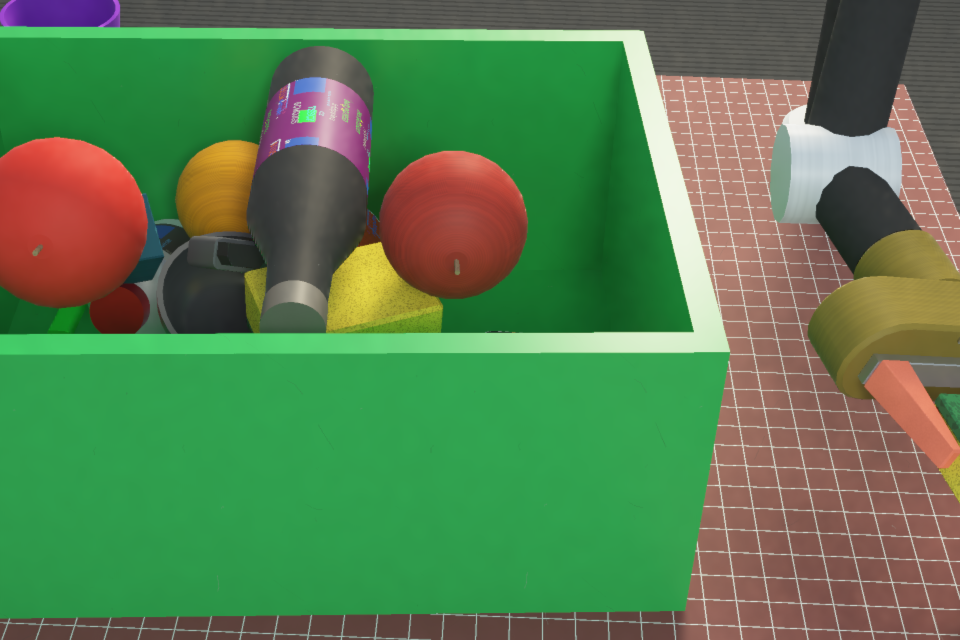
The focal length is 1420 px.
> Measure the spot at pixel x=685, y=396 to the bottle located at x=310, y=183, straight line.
21.0 cm.
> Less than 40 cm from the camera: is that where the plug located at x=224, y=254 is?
No.
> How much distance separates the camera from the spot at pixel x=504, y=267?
69.6 cm.
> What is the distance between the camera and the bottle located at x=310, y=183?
69.0 cm.
